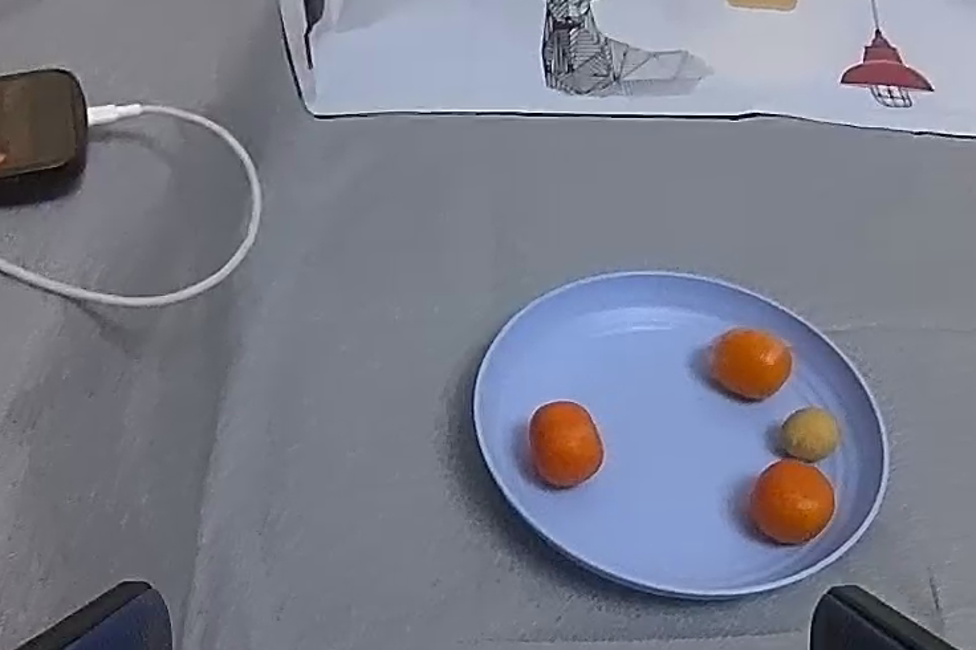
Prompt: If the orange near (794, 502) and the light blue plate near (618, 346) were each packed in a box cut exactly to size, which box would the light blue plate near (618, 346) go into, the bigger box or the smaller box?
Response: The bigger box.

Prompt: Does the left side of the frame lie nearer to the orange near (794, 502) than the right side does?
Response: No.

